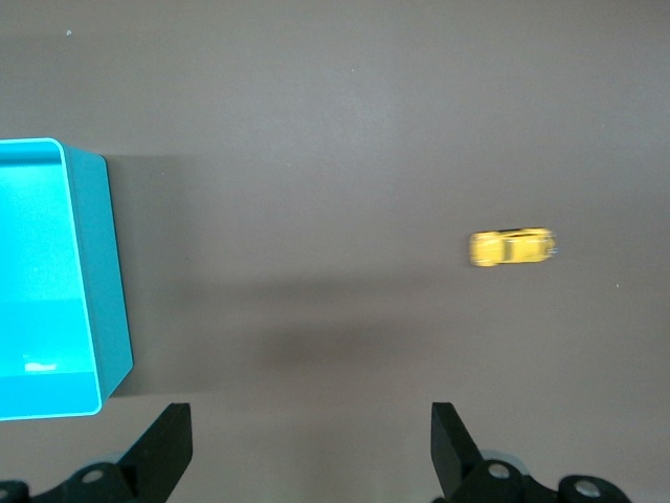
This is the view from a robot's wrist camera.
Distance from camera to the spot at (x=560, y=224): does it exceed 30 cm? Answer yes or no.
Yes
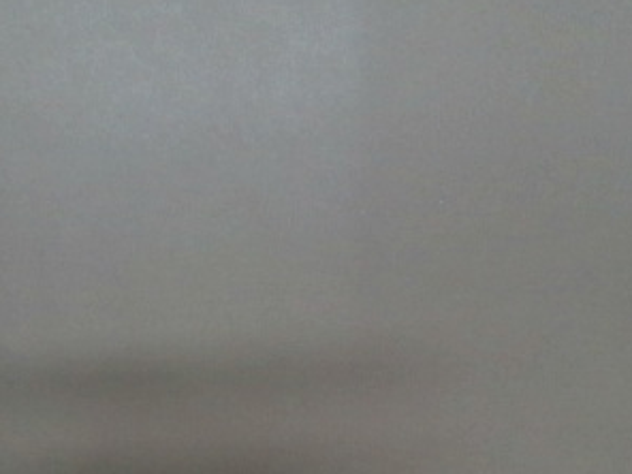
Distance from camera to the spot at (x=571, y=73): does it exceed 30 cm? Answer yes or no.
Yes
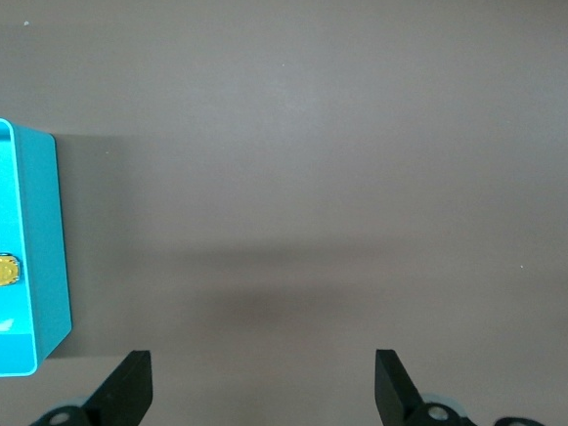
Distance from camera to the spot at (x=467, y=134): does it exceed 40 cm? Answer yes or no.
Yes
